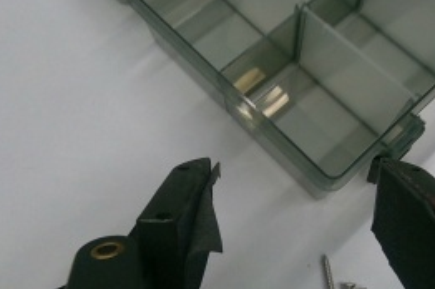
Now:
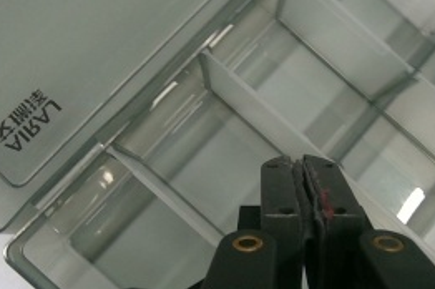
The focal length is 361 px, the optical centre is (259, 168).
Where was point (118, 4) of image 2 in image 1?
out of view
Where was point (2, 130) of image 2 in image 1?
out of view
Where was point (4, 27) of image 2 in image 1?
out of view
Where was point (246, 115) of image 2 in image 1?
out of view
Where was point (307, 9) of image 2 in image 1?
out of view
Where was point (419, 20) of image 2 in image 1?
out of view
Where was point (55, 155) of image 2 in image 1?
out of view
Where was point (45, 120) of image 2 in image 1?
out of view
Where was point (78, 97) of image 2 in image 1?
out of view
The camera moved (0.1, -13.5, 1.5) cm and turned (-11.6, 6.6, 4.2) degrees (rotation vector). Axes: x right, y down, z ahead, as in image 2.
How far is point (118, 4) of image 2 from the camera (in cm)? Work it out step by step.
Same point in image 1: out of view, so can't triangulate
Estimated depth ≈ 16.9 cm
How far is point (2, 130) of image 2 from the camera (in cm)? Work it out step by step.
Same point in image 1: out of view, so can't triangulate
Estimated depth ≈ 14.3 cm
